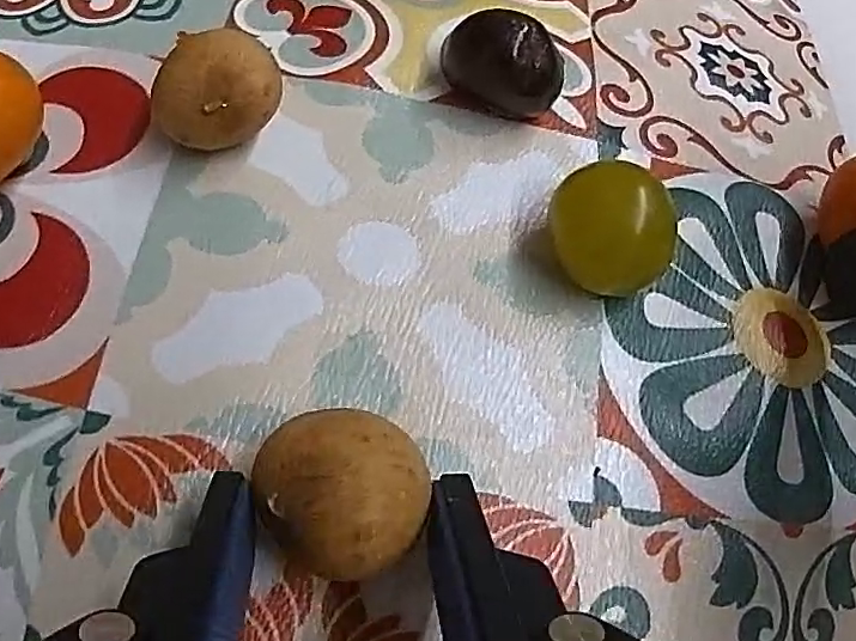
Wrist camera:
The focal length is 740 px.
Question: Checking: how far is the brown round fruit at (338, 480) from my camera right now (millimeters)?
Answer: Close to 109 millimeters.

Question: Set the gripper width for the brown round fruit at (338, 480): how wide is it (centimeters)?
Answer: Looks like 2.6 centimeters.

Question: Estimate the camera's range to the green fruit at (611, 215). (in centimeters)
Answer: 13.9 centimeters or so.

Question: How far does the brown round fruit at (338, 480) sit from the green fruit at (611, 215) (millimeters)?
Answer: My estimate is 76 millimeters.

